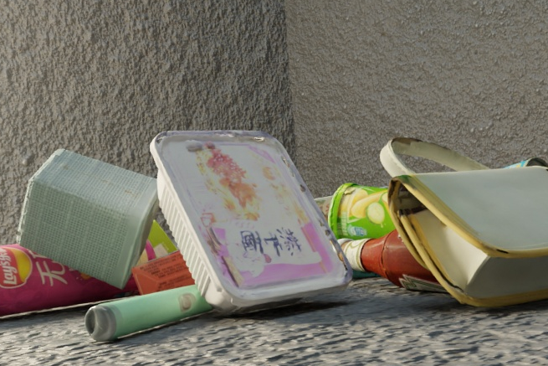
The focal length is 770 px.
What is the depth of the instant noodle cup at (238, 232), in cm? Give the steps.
Edges: (203, 130), (284, 303)
Physical span ~ 16.2 cm
Span in the image = sqrt((284 - 203)**2 + (303 - 130)**2) = 191 px
Depth = focal length * physical span / span in the image = 770 * 16.2 / 191 = 65.3 cm
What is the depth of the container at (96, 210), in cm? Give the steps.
Edges: (26, 190), (148, 234)
Physical span ~ 12.5 cm
Span in the image = sqrt((148 - 26)**2 + (234 - 190)**2) = 130 px
Depth = focal length * physical span / span in the image = 770 * 12.5 / 130 = 74.0 cm
